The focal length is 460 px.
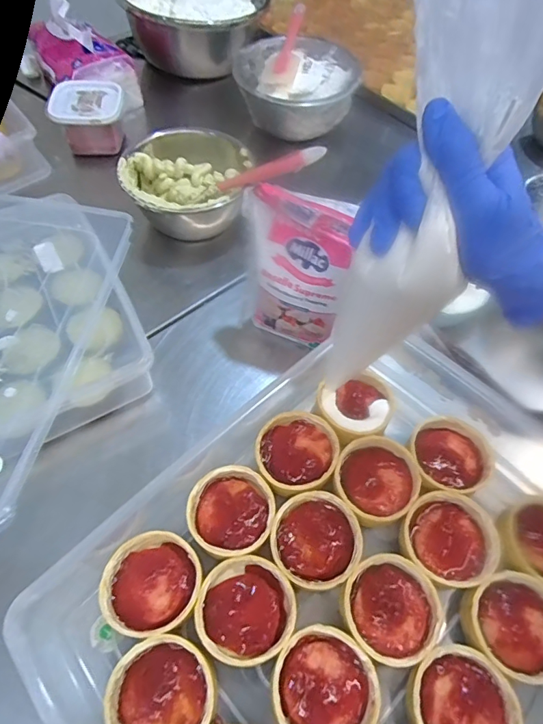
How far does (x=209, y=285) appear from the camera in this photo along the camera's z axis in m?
0.640

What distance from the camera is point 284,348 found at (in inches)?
22.10

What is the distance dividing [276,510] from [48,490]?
24.5 cm

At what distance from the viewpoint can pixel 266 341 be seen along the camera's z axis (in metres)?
0.572

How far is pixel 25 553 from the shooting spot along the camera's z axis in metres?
0.422

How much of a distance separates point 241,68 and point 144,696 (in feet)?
2.573

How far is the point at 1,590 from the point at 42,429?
145 mm

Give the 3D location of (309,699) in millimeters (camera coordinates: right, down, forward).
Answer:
(24, 216, 292)

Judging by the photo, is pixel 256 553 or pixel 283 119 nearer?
pixel 256 553

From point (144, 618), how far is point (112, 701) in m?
0.048

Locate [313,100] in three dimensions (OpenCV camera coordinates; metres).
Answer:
(0.062, -0.384, 0.672)

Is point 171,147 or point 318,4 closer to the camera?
point 171,147

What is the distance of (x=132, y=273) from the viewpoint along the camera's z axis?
2.068 ft

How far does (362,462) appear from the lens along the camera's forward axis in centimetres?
38.1

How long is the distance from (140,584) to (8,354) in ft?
0.877

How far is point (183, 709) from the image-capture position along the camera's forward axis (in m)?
0.288

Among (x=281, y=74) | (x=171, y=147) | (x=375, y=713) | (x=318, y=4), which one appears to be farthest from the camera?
(x=318, y=4)

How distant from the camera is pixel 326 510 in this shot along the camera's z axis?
0.359m

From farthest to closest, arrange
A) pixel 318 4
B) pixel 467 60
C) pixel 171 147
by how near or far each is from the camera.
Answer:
1. pixel 318 4
2. pixel 171 147
3. pixel 467 60

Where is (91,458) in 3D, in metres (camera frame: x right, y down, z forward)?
(-0.187, 0.100, 0.474)

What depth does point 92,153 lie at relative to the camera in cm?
71.5

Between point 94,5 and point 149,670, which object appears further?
point 94,5

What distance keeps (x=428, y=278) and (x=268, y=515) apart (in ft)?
0.690
